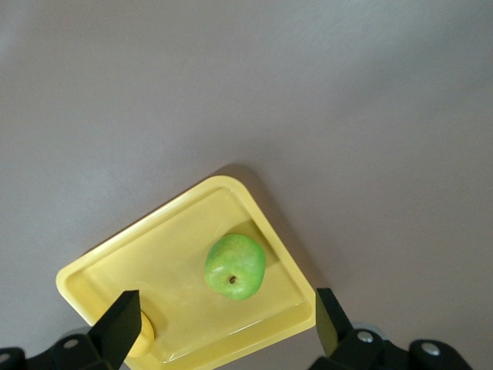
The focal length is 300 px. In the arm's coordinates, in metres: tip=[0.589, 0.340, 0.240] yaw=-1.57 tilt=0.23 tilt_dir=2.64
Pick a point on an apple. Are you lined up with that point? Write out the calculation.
Apple: at (235, 266)
Spot straight below the gripper: (258, 174)
Offset right in the picture ≈ -0.024 m
Offset up in the picture ≈ -0.094 m
Picture right, in the arm's axes = (cos(yaw), sin(yaw)) = (cos(-1.57), sin(-1.57)) = (0.001, -1.000)
Picture up, in the arm's axes = (-sin(yaw), cos(yaw)) = (1.000, 0.001)
Move = offset right × picture right + offset up × picture up = -0.024 × (0.001, -1.000) + (-0.094) × (1.000, 0.001) = (-0.094, 0.024) m
New position = tip + move = (0.589, 0.340) + (-0.094, 0.024) = (0.495, 0.364) m
Length of the move = √((-0.094)² + 0.024²) = 0.097 m
Lined up (within 0.02 m)? 0.097 ≥ 0.02, so no
